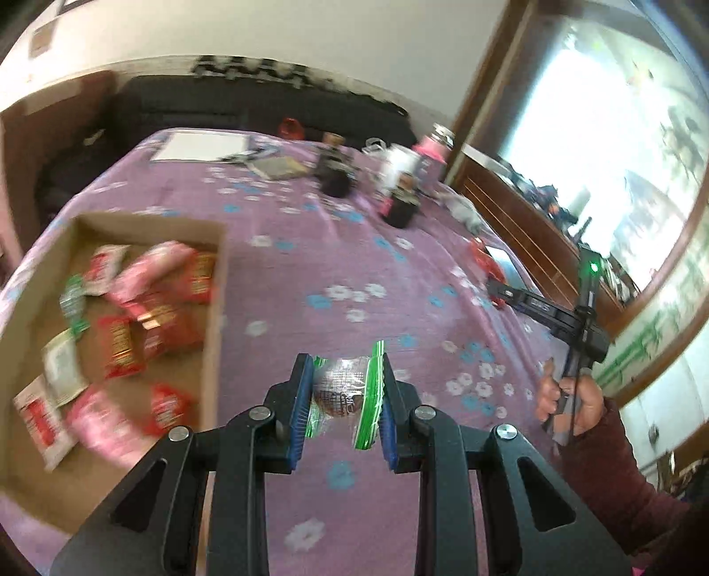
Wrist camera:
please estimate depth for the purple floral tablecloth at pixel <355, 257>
It's about 0.357 metres away.

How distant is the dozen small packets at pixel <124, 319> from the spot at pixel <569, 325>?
I'd say 0.416 metres.

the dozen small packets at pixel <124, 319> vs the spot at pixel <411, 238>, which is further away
The spot at pixel <411, 238>, by depth.

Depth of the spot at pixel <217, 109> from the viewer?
1.089 metres, roughly.

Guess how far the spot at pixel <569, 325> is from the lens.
Approximately 0.205 metres.

